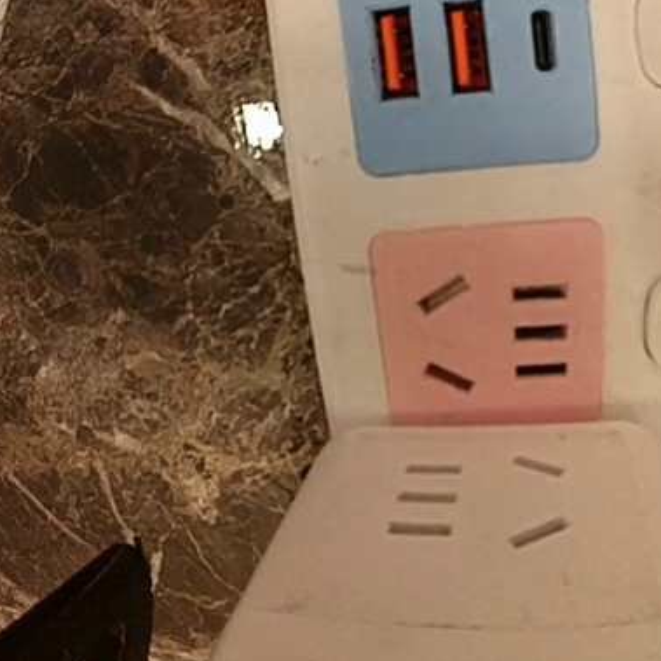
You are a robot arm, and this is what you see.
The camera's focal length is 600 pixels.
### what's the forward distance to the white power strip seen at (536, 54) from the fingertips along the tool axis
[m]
0.018 metres

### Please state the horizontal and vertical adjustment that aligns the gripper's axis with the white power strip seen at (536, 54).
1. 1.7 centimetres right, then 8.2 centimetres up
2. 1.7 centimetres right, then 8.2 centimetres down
1

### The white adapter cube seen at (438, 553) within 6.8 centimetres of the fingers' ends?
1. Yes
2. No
1

